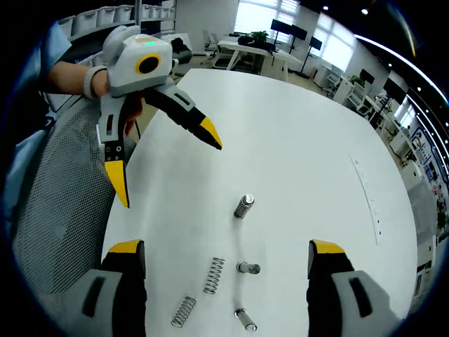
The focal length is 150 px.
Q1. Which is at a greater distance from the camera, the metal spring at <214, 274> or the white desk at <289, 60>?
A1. white desk

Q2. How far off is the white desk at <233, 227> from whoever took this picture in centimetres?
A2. 20.6

